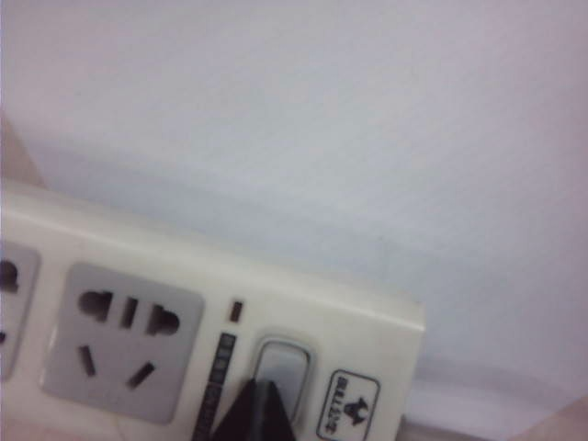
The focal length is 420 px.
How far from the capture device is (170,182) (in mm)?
137

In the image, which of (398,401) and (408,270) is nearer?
(398,401)

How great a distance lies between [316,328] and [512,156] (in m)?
0.090

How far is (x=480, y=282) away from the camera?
141 millimetres

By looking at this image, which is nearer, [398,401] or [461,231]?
[398,401]

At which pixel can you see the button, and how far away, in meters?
(279, 369), 0.103 meters

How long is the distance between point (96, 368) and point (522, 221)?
0.440 feet

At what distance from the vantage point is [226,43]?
0.447 ft

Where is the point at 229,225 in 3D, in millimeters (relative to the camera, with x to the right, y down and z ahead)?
(-24, 1, 138)

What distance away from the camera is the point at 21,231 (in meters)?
0.101

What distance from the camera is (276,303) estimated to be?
103 mm

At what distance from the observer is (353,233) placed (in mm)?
139

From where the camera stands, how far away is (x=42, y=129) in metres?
0.135

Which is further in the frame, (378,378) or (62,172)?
(62,172)

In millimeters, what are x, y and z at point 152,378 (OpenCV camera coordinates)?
(-36, 38, 100)

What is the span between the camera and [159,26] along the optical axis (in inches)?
5.34

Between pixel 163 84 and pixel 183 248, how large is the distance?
2.48 inches

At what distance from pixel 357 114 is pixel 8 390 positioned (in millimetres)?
124
